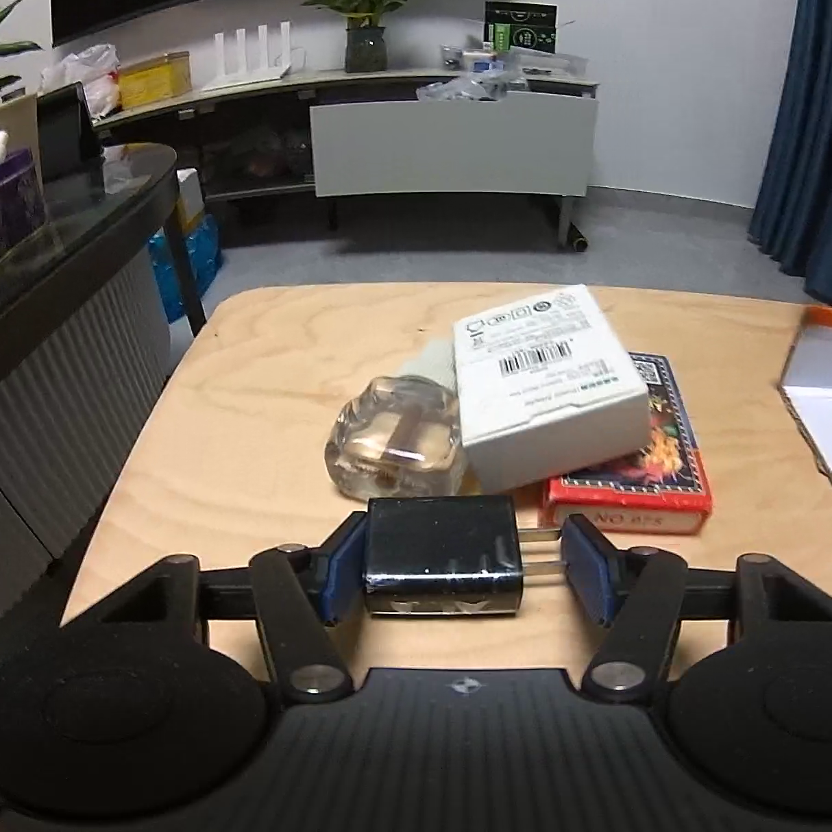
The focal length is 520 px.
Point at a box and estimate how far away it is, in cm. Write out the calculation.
Pixel: (553, 397)
Edges: (460, 410), (631, 360)
Size in pixels = √((631 - 460)² + (410 - 360)²) = 178 px
Physical size ≈ 6.3 cm
Distance from the camera = focal length · physical size / size in pixels = 520 · 6.3 / 178 = 18.4 cm
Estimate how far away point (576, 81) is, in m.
1.01
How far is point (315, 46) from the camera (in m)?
1.13
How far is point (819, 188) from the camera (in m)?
1.14
